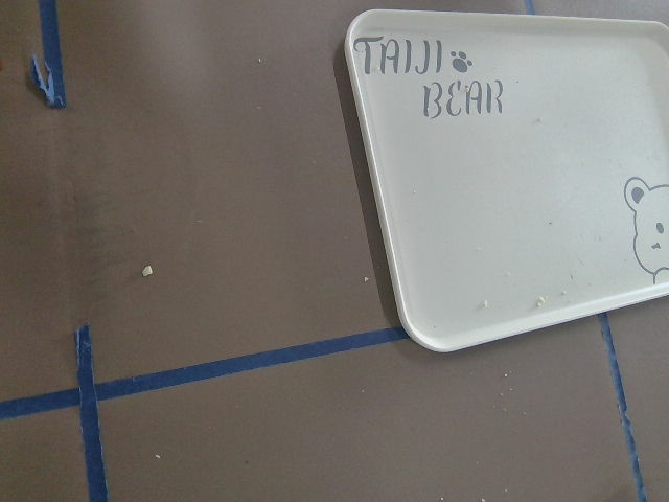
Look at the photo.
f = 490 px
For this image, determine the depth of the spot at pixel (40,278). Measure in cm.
28.1
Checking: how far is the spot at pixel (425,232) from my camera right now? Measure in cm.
36.9
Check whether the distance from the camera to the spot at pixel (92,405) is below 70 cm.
Yes.
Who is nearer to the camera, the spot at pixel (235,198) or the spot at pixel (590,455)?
spot at pixel (235,198)
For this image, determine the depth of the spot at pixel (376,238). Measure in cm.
35.6
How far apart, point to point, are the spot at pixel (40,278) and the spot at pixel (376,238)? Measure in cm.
21.6
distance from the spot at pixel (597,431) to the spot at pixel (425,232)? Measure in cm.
21.9
